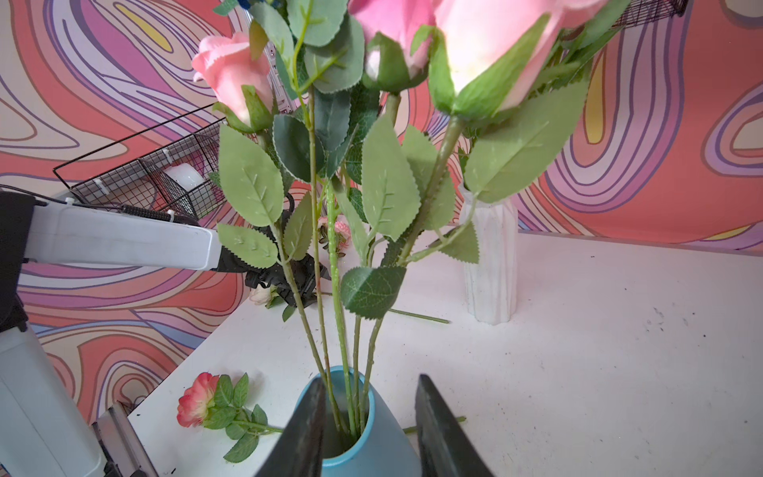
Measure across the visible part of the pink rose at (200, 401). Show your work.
True span ≈ 5.0 cm
Opposite edges: (184, 392), (210, 406)
Span in pixels = √((210 − 184)² + (406 − 392)²) = 30 px
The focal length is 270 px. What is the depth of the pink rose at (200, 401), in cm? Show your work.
Distance from the camera = focal length × true span / span in pixels = 270 × 5.0 / 30 = 45.0 cm
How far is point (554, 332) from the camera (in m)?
0.431
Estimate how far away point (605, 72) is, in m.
0.447
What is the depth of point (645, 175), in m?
0.484
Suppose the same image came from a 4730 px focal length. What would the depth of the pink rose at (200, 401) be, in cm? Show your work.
Distance from the camera = focal length × true span / span in pixels = 4730 × 5.0 / 30 = 788.3 cm
